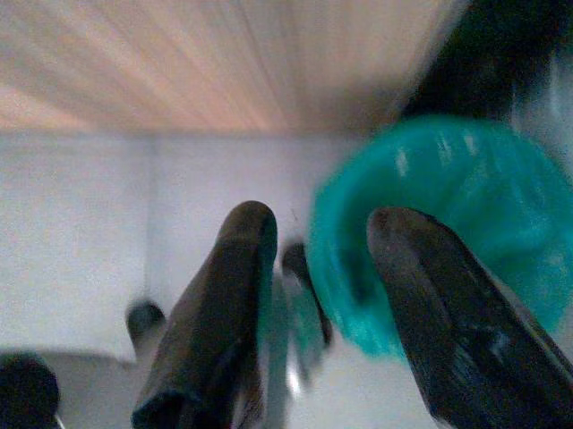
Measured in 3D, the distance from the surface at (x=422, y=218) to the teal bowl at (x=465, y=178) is 33.8 centimeters.
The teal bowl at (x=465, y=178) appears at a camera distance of 38.0 centimeters.
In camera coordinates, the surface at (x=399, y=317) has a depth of 8.3 centimeters.
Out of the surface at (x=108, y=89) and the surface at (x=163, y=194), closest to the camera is the surface at (x=108, y=89).
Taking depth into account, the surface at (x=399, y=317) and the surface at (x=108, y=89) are 52.1 centimeters apart.
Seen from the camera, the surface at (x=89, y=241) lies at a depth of 68.3 centimeters.
